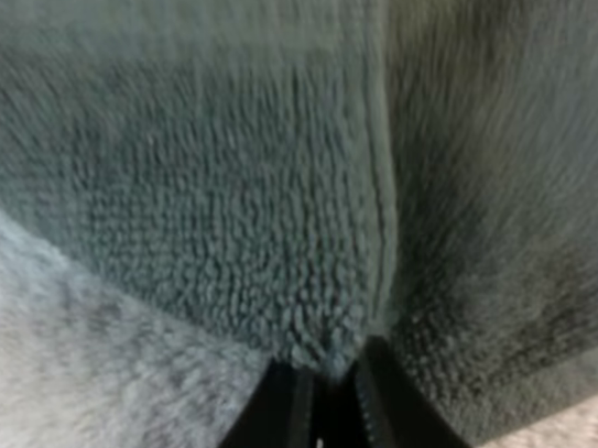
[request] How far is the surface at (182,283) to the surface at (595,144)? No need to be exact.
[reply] 9 cm
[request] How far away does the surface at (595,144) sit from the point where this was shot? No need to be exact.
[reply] 14 cm
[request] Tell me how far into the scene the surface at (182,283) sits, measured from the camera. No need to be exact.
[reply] 13 cm
